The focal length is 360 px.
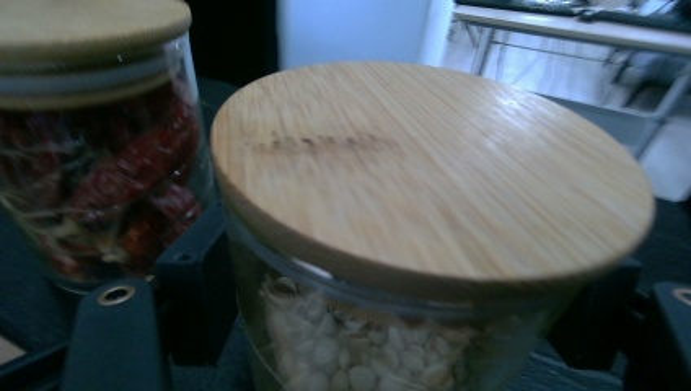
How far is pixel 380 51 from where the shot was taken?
1641 mm

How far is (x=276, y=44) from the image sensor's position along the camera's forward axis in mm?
1786

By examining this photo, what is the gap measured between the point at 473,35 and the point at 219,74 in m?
3.014

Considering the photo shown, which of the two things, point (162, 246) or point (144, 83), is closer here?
point (144, 83)

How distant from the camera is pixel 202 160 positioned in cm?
13.2

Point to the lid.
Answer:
(424, 178)

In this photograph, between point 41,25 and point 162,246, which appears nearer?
point 41,25

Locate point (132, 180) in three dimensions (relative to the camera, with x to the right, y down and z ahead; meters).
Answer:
(-0.064, -0.005, 0.106)

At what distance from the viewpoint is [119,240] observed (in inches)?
4.41

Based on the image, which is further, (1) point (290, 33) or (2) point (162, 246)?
(1) point (290, 33)

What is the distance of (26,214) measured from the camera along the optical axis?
0.102m

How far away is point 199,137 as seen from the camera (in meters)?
0.127

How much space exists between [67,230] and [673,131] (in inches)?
121.65

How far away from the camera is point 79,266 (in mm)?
113

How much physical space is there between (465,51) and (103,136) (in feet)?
12.370

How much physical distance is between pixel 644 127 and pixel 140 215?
1957mm

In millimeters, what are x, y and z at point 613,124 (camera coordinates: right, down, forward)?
(1176, -308, 1536)

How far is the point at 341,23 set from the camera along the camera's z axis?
5.352 feet
